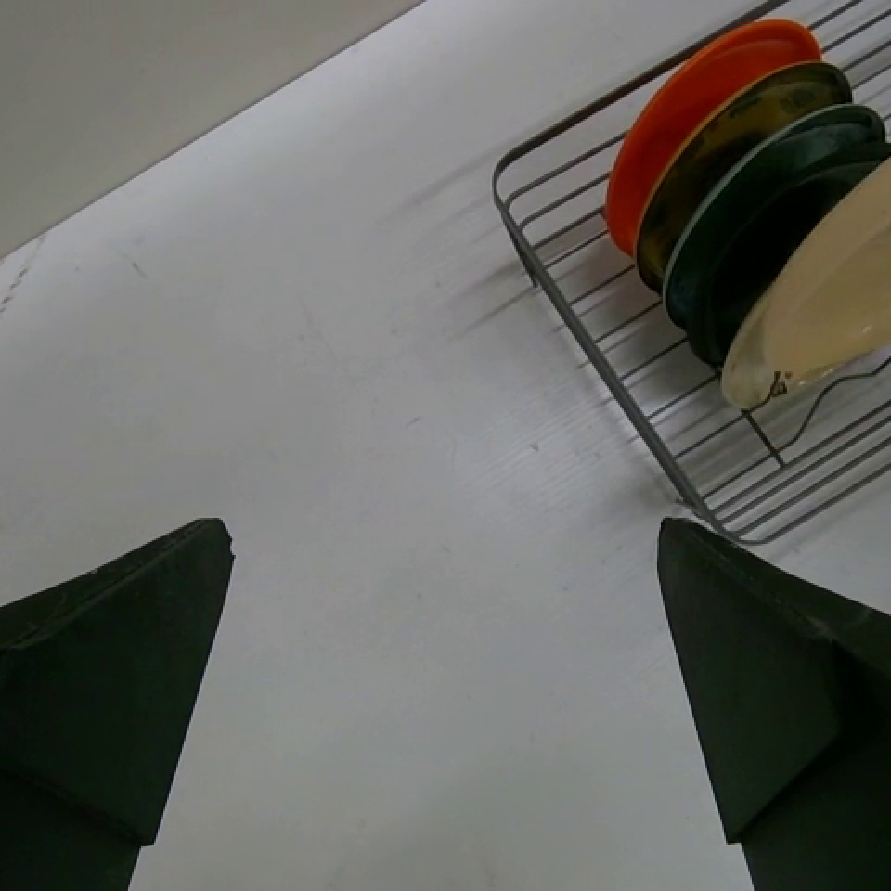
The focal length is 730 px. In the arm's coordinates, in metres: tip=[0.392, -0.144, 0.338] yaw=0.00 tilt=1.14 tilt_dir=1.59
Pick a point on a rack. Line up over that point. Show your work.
Rack: at (760, 472)
Spot straight below the gripper: (486, 604)
Error right in the image ≈ 0.178 m
Error up in the image ≈ 0.081 m
Image right, in the arm's axes = (cos(yaw), sin(yaw)) = (cos(0.00), sin(0.00)) = (1.000, 0.000)
Image up, in the arm's axes = (-sin(yaw), cos(yaw)) = (0.000, 1.000)
Move = error right × image right + error up × image up = 0.178 × (1.000, 0.000) + 0.081 × (0.000, 1.000) = (0.178, 0.081) m
New position = tip + move = (0.392, -0.144) + (0.178, 0.081) = (0.570, -0.063) m
Distance to move = √(0.178² + 0.081²) = 0.196 m
Lined up to begin with (within 0.02 m)? 0.196 ≥ 0.02, so no
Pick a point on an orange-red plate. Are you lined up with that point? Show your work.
Orange-red plate: at (760, 47)
Spot straight below the gripper: (486, 604)
Error right in the image ≈ 0.152 m
Error up in the image ≈ 0.277 m
Image right, in the arm's axes = (cos(yaw), sin(yaw)) = (cos(0.00), sin(0.00)) = (1.000, 0.000)
Image up, in the arm's axes = (-sin(yaw), cos(yaw)) = (0.000, 1.000)
Move = error right × image right + error up × image up = 0.152 × (1.000, 0.000) + 0.277 × (0.000, 1.000) = (0.152, 0.277) m
New position = tip + move = (0.392, -0.144) + (0.152, 0.277) = (0.544, 0.133) m
Distance to move = √(0.152² + 0.277²) = 0.316 m
Lined up (within 0.02 m)? 0.316 ≥ 0.02, so no
